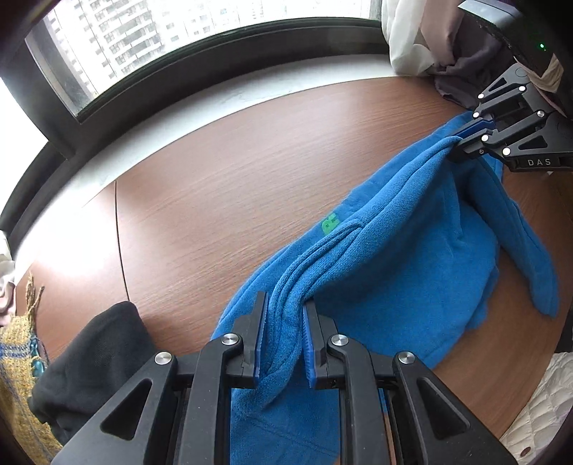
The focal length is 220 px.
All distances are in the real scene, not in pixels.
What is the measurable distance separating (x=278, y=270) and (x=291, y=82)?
1.029ft

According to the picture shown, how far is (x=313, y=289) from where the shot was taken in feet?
0.331

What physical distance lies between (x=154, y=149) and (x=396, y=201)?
0.309m

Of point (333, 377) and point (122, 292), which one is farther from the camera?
point (122, 292)

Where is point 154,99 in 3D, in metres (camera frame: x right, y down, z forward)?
(-0.218, -0.241, 0.266)

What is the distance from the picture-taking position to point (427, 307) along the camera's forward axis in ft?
0.485

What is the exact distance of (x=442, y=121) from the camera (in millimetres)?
258

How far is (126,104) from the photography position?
0.785ft

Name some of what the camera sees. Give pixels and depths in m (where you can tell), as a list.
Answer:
- black garment (93,361)
- window sill (215,97)
- brown wooden table (233,186): 0.222 m
- green logo (330,224)
- blue fleece pants (394,258): 0.153 m

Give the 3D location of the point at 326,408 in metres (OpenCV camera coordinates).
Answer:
(0.030, 0.119, 0.125)

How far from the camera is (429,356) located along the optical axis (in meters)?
0.135

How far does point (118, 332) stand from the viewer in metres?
0.119

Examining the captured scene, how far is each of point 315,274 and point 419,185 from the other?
0.272 feet

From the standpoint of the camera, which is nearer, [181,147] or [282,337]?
[282,337]

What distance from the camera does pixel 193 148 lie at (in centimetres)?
24.8

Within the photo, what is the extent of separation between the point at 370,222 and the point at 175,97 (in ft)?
1.238

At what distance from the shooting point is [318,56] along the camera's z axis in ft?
1.067

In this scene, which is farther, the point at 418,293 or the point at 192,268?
the point at 192,268
